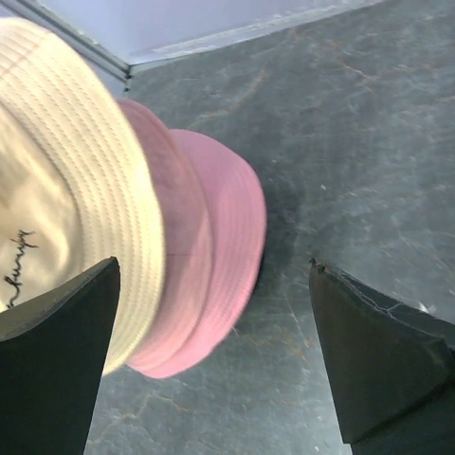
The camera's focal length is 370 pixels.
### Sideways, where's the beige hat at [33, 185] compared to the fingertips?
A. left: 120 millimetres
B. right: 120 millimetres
A

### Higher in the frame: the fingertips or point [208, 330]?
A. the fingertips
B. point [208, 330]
A

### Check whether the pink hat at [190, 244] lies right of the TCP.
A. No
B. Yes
A

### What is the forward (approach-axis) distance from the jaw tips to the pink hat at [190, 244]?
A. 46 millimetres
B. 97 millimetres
B

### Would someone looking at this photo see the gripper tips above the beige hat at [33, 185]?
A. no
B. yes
A

